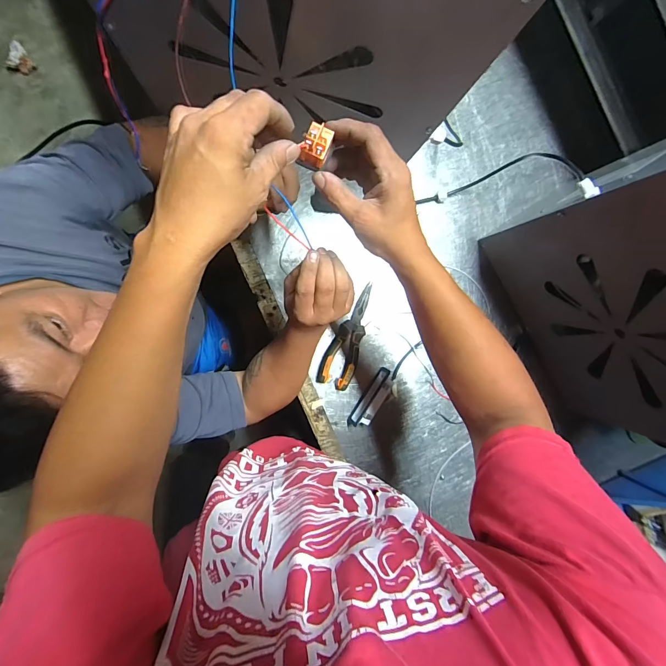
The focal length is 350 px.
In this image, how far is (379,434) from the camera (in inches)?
27.50

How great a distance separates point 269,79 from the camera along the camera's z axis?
0.434m

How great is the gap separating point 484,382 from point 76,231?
24.33 inches

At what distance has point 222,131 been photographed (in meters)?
0.244

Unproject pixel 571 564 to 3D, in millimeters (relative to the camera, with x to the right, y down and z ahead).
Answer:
(161, 156, 239)

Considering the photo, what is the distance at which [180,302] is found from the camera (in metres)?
0.270

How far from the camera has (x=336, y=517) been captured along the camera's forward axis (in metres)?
0.382

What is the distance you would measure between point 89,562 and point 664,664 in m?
0.330

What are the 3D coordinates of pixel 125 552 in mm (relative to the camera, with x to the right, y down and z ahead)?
(-139, 146, 236)

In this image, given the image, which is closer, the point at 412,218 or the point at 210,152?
the point at 210,152

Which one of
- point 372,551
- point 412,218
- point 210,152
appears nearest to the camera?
point 210,152

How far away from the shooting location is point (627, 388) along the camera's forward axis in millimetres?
583

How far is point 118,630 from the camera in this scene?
207mm

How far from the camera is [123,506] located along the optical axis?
0.271 meters

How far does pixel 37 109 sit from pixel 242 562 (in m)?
1.763

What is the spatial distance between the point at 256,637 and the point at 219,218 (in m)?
0.297

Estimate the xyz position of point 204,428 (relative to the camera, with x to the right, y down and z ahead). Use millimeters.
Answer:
(-227, 169, 626)

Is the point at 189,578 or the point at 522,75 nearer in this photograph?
the point at 189,578

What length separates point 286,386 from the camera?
1.964ft

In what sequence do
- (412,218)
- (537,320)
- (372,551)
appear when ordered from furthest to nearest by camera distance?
(537,320) → (412,218) → (372,551)

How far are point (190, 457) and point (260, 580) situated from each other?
3.833 ft

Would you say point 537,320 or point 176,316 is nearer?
point 176,316

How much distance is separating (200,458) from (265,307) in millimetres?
955
